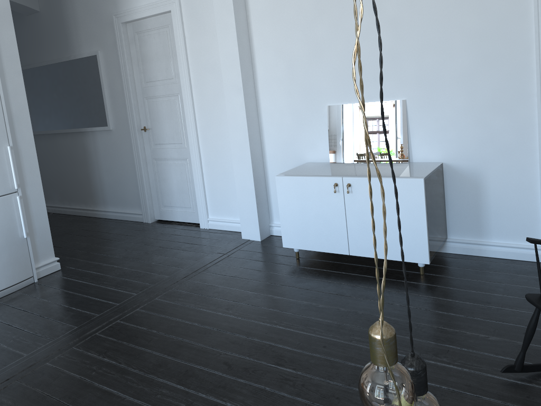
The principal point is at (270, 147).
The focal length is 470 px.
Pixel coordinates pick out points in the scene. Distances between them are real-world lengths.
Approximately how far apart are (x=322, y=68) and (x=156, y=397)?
2.78 metres

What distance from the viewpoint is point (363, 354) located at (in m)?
2.48

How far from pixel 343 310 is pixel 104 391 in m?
1.46

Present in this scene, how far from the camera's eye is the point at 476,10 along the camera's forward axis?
3310 millimetres

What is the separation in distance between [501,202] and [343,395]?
200 cm

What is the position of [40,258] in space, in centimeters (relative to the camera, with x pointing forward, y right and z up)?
(418, -207, -99)

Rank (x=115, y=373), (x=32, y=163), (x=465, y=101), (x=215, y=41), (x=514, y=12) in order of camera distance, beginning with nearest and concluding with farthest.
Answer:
1. (x=115, y=373)
2. (x=514, y=12)
3. (x=465, y=101)
4. (x=32, y=163)
5. (x=215, y=41)

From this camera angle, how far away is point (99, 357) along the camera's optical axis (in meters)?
2.74

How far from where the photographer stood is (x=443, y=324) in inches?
106

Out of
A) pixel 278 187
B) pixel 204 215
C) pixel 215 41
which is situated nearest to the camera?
pixel 278 187

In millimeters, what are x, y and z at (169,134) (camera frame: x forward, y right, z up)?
(5262, -1144, 147)

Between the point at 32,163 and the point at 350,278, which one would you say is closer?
the point at 350,278

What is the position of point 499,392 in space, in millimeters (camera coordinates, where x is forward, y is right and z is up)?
(2085, 1026, -1097)

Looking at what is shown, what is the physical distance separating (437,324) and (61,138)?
5375mm

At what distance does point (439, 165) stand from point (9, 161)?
450 cm

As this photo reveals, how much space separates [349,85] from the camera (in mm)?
3930

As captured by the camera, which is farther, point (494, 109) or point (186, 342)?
point (494, 109)

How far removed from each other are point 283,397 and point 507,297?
161cm

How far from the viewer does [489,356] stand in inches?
92.5

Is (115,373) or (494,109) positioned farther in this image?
(494,109)

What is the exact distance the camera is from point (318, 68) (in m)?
4.06

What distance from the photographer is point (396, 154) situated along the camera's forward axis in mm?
3762

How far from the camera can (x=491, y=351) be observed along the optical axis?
238cm
